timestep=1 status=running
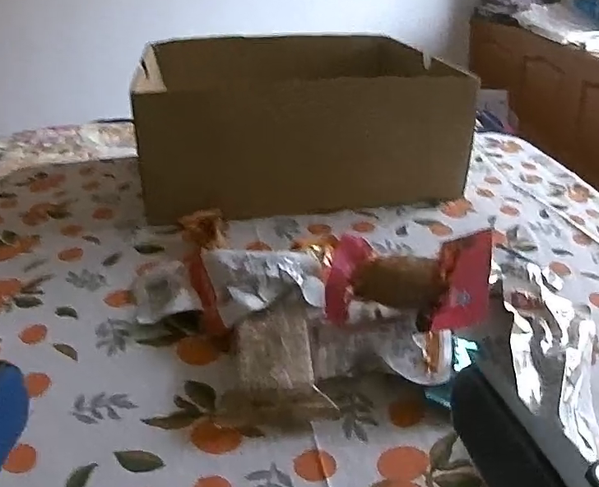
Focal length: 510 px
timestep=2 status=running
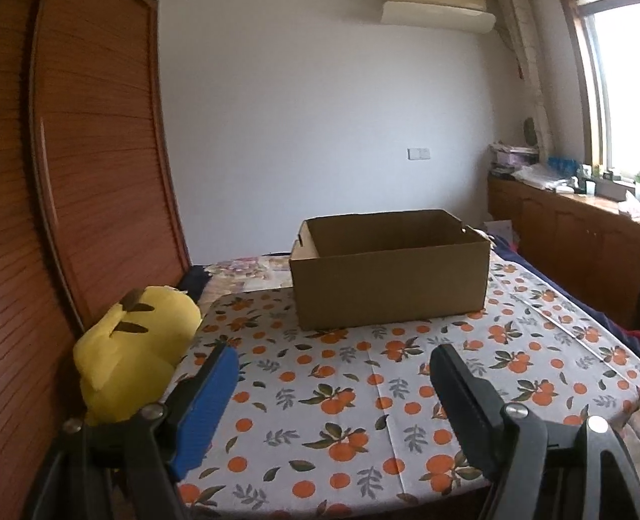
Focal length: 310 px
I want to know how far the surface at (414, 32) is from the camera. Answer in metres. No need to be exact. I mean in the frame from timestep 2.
1.78

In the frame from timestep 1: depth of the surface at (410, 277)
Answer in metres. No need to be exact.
0.31

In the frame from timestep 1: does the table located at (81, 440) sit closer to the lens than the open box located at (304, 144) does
yes

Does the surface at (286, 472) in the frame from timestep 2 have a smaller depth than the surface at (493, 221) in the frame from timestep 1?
yes

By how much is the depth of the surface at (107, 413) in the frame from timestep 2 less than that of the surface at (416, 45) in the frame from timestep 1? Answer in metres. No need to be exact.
1.80

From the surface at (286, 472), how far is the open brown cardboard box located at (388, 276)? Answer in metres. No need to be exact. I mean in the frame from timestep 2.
0.30

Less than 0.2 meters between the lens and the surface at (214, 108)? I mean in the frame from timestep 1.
no

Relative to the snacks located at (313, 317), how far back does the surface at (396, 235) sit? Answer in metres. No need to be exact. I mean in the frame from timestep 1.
0.12

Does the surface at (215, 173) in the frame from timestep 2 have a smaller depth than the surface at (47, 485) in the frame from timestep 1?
no

